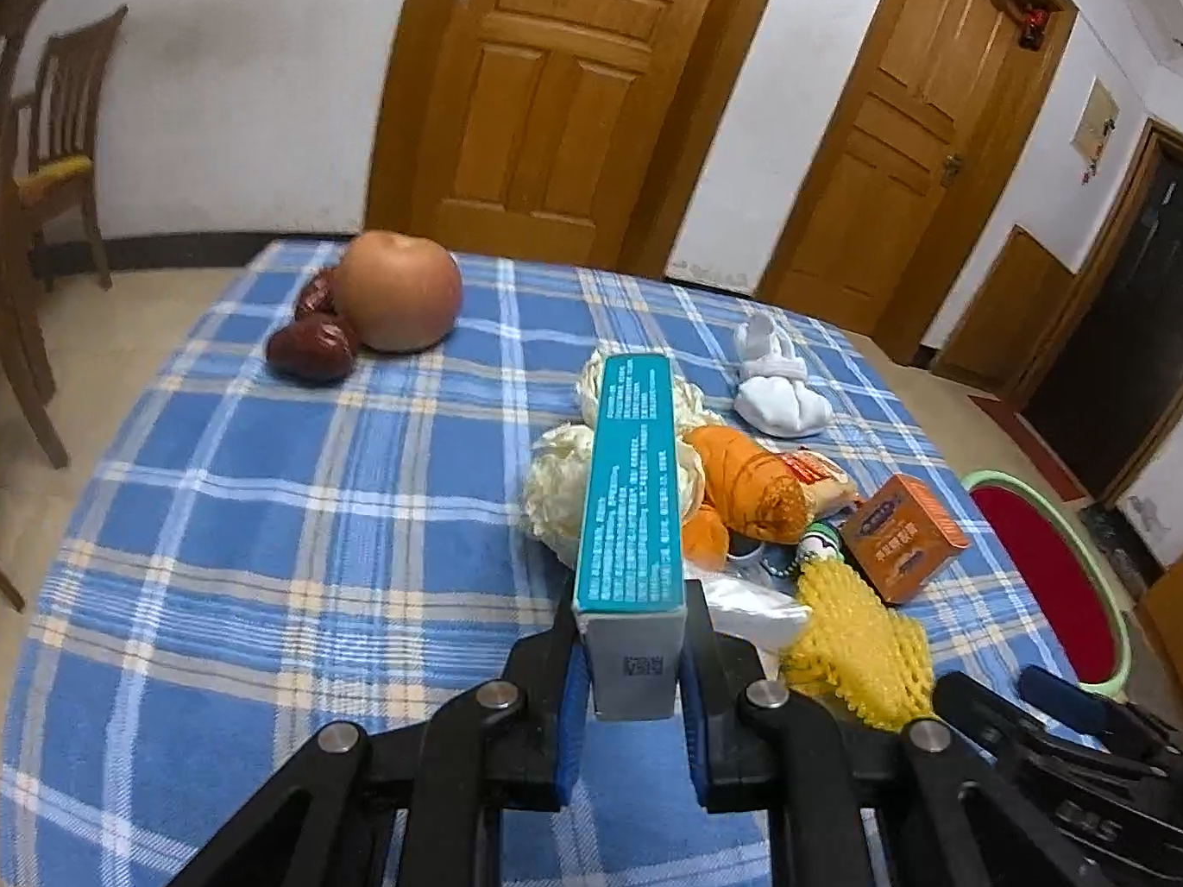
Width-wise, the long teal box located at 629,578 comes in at 1.8 cm.
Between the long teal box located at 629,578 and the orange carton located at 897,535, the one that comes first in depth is the long teal box.
